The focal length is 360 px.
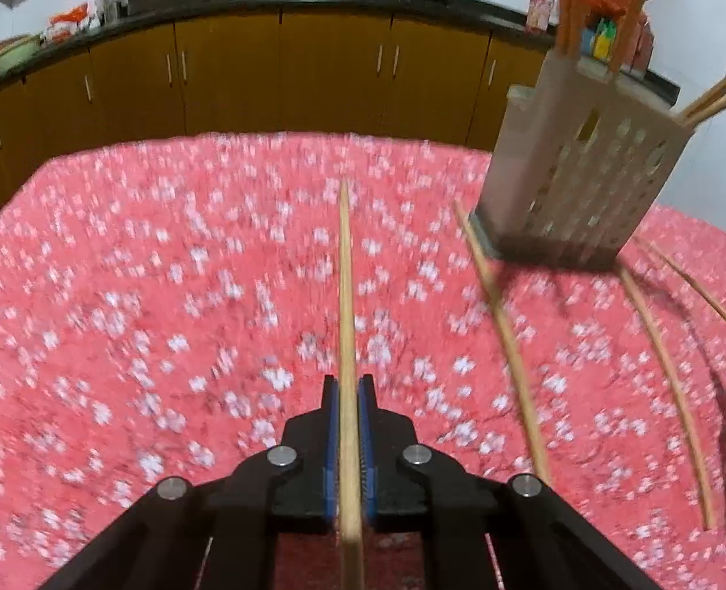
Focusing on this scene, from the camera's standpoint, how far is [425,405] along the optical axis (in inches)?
6.25

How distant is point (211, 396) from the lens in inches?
5.83

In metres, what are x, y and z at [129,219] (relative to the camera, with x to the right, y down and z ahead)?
(-0.177, -0.058, 0.224)

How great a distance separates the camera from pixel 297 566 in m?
0.105

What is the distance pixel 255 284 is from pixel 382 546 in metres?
0.149

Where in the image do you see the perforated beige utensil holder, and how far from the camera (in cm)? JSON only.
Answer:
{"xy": [581, 176], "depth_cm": 18.1}

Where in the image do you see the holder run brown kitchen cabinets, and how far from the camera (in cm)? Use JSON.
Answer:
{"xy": [233, 78], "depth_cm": 104.9}

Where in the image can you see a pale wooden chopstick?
(345, 292)

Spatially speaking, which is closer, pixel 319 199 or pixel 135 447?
pixel 135 447

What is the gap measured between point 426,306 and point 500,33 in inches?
53.45

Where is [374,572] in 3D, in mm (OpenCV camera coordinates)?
(6, 107, 106)

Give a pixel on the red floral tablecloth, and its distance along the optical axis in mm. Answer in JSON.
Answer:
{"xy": [117, 327], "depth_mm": 163}

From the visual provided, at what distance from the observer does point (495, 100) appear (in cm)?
121.5

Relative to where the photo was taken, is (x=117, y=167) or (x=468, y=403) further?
(x=117, y=167)

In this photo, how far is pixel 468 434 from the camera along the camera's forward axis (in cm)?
15.1

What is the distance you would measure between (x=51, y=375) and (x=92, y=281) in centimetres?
7.1

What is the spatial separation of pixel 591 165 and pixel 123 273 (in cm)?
30.0

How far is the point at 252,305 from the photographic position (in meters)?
0.186

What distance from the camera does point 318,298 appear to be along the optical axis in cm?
19.4

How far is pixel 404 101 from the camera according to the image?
1.205 m

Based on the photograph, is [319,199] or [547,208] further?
[319,199]
